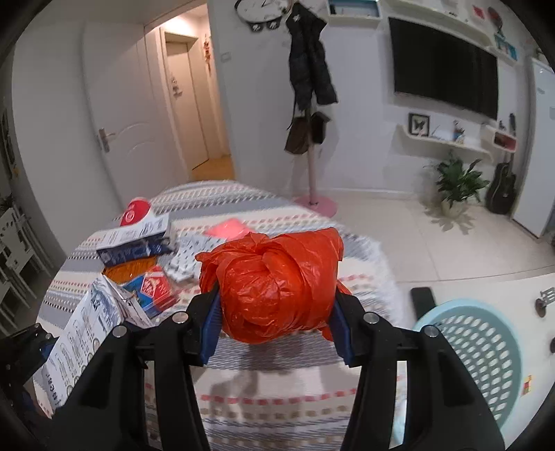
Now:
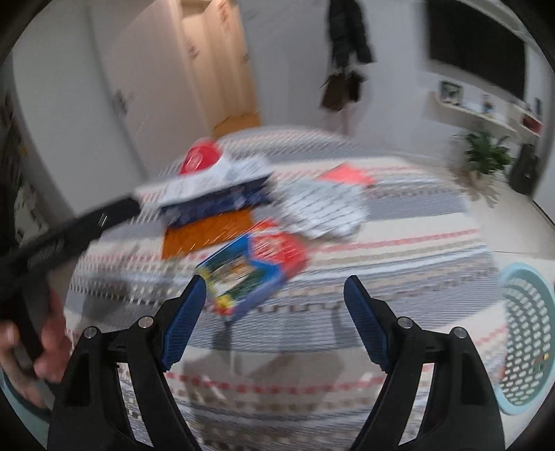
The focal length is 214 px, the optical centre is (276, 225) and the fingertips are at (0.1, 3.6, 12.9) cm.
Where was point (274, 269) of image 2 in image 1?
[148, 300]
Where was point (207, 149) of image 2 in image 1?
[142, 204]
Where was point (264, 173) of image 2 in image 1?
[162, 229]
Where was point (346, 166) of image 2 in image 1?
[236, 220]
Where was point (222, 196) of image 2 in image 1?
[136, 245]
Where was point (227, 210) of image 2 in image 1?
[141, 256]
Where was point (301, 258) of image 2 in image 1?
[167, 295]
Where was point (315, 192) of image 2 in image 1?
[194, 245]
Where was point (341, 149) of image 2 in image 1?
[249, 202]
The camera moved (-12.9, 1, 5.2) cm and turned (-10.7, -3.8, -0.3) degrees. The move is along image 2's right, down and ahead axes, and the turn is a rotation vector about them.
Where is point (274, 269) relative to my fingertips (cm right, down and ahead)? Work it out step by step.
Same point in image 1: (148, 300)
Lens distortion: too large to triangulate
Depth ≈ 16.9 cm
Right of the camera = (x - centre x) · depth / focal length = (274 - 276) · 16.9 / 214 = -0.2 cm
Down from the camera = (y - centre y) · depth / focal length = (269 - 225) · 16.9 / 214 = 3.5 cm
From the fingertips = (right, down, depth) - fingertips = (-0.2, 3.5, 16.9) - (0.1, 3.6, 12.9) = (-0.3, -0.1, 4.0) cm
Between the fingers? no
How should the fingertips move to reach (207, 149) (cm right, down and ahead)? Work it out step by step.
Same point in image 1: (142, 204)
Lens distortion: too large to triangulate
Depth ≈ 28.5 cm
Right of the camera ≈ -10.1 cm
Down from the camera ≈ -11.0 cm
From the fingertips = (right, down, depth) - fingertips = (-10.1, -11.0, 28.5) - (0.1, 3.6, 12.9) = (-10.2, -14.6, 15.6) cm
Between the fingers? no
